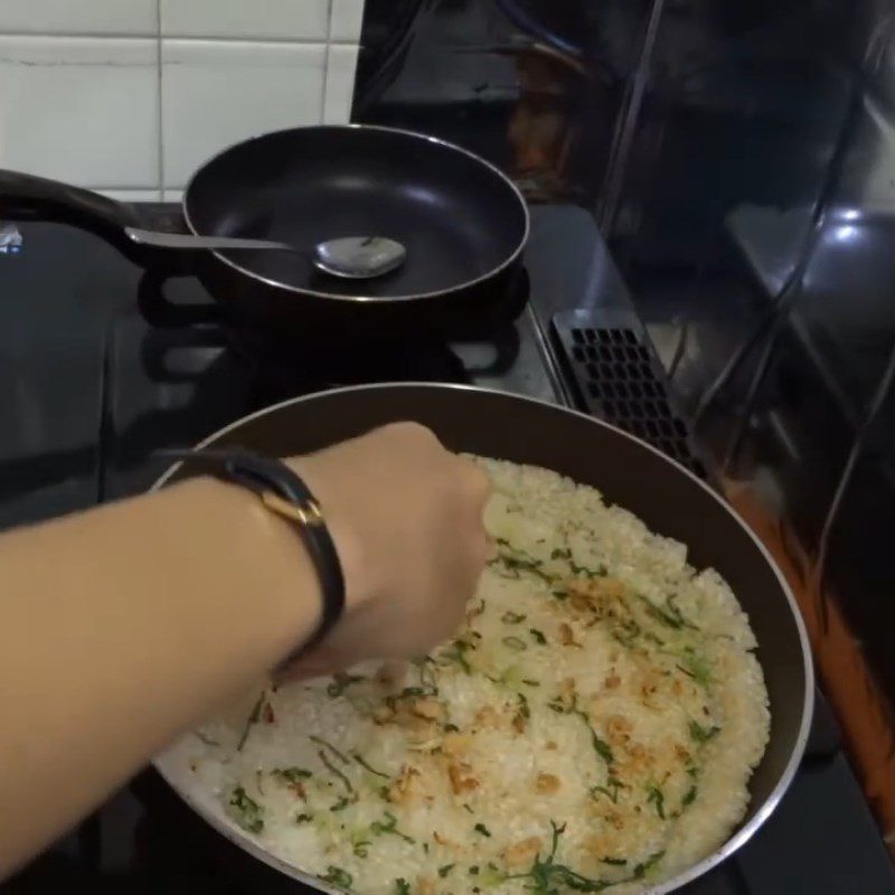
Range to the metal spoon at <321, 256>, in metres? 1.009m.
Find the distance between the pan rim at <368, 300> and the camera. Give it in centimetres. 91.7cm.
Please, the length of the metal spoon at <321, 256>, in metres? 0.153m.
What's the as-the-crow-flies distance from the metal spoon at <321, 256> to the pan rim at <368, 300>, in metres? 0.101m.
